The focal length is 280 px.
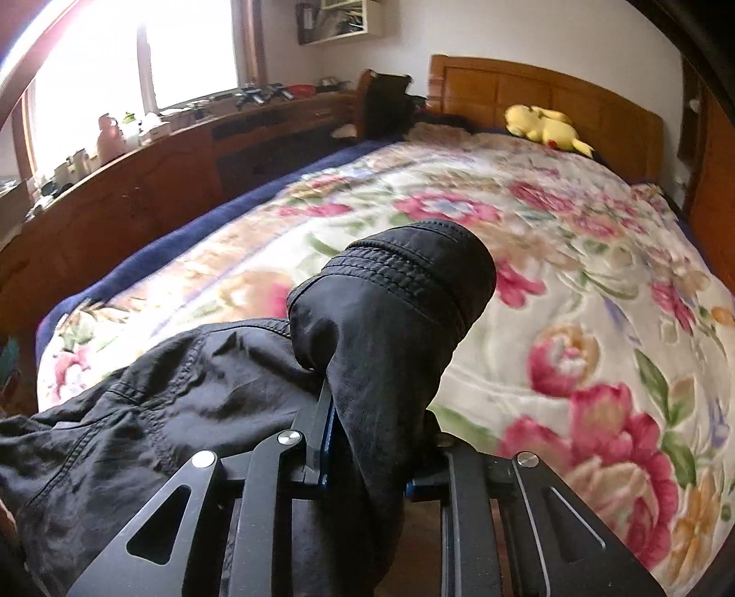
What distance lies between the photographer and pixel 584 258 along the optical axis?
1.088 feet

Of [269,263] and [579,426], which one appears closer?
[579,426]

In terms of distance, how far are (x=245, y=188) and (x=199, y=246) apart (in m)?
0.888

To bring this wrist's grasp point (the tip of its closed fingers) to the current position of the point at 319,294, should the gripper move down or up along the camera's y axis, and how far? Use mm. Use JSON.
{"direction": "up", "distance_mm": 44}

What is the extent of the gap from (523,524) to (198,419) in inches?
6.54

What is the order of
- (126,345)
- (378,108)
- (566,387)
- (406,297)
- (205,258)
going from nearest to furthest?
(406,297), (566,387), (126,345), (205,258), (378,108)

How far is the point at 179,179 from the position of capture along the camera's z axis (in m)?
0.816

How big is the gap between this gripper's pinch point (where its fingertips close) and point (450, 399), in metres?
0.096

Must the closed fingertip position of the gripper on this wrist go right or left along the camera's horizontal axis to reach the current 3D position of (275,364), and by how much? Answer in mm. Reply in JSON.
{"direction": "left", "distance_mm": 51}

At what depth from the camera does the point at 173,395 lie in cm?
15.0

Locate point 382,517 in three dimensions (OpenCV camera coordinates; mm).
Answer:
(5, 61, 68)

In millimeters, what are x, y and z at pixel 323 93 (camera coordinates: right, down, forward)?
(-289, -1478, 1456)

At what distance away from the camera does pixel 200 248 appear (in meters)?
0.400

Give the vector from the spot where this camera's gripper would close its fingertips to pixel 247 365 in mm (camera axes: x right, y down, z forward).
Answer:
(-71, -6, 25)

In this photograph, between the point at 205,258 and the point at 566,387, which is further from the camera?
the point at 205,258

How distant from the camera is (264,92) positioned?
3.590 feet

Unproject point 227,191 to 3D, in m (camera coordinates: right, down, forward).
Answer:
(-0.605, -0.534, 1.044)

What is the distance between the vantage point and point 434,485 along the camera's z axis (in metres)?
0.063

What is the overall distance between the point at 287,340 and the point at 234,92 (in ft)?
5.030

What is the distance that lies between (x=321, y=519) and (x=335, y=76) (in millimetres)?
2129

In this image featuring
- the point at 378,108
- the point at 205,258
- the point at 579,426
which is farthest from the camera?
the point at 378,108

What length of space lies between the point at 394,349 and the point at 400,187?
54.0cm

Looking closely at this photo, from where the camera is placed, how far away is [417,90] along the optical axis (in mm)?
1224

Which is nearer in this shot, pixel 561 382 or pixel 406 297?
pixel 406 297

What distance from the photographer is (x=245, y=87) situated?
112.4 cm

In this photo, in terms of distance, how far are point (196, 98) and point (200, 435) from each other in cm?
170.3

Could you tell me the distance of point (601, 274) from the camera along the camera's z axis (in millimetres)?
297
